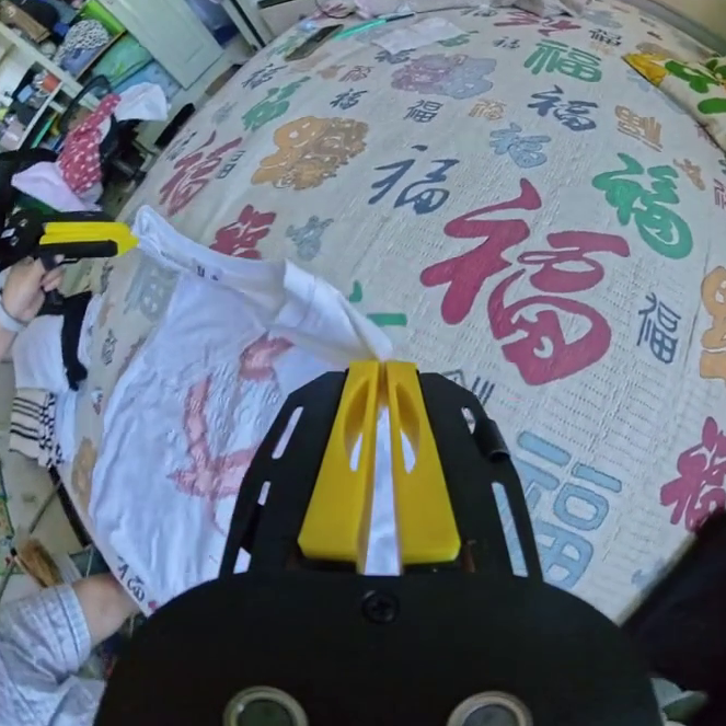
Work out how much farther the spot at pixel (521, 134) lies from the camera than the spot at pixel (575, 390) does.
A: 2 centimetres B: 6 centimetres C: 1 centimetre D: 4 centimetres
B
Work out how much farther the spot at pixel (285, 125) lies from the camera than the spot at pixel (497, 302) does.
A: 63 centimetres B: 39 centimetres C: 15 centimetres D: 25 centimetres
C
Work out how much farther the spot at pixel (162, 336) lies from the camera than the spot at pixel (331, 241) does.
A: 6 centimetres B: 4 centimetres
A
Let me know the depth of the spot at pixel (184, 226).
A: 43 centimetres B: 14 centimetres C: 25 centimetres
A
